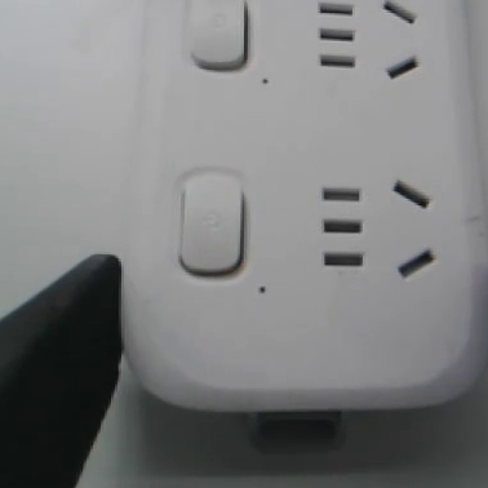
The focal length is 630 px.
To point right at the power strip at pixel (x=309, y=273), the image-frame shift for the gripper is up.
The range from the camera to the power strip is 11.7 cm.
